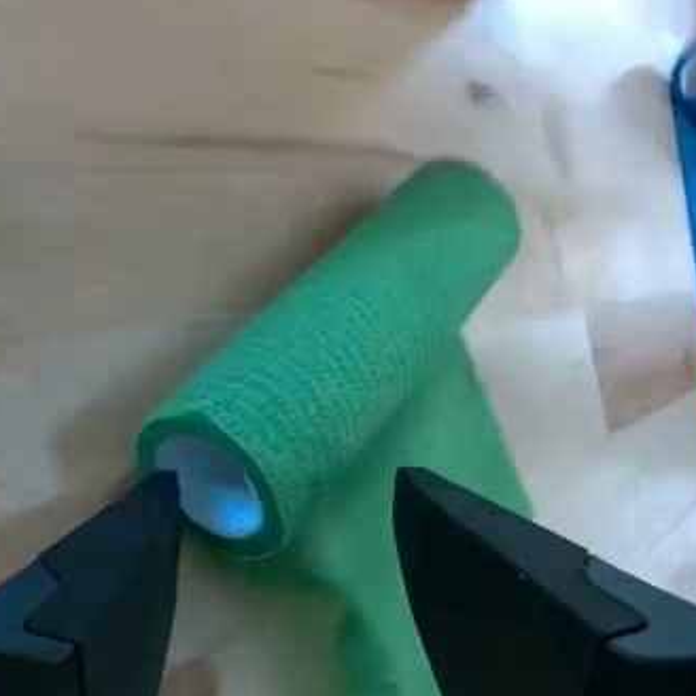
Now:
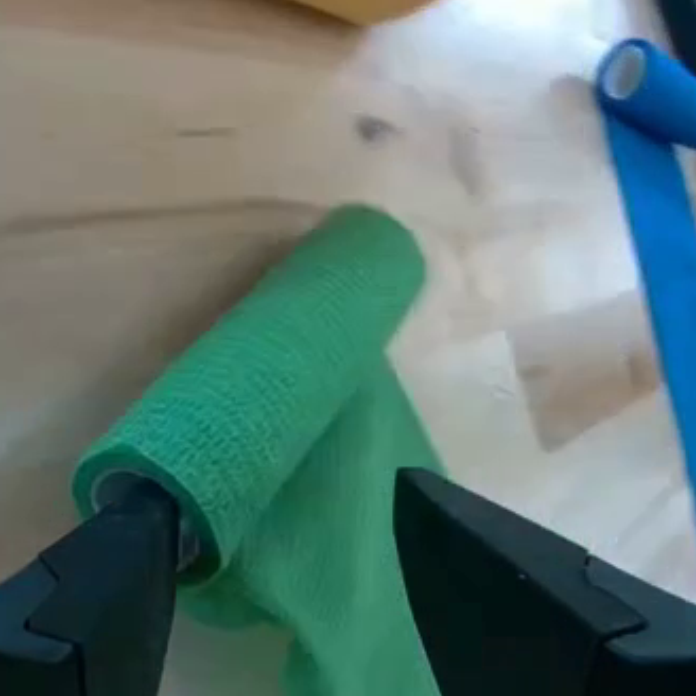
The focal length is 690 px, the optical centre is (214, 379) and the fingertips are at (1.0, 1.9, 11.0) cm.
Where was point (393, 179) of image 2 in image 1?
[493, 142]
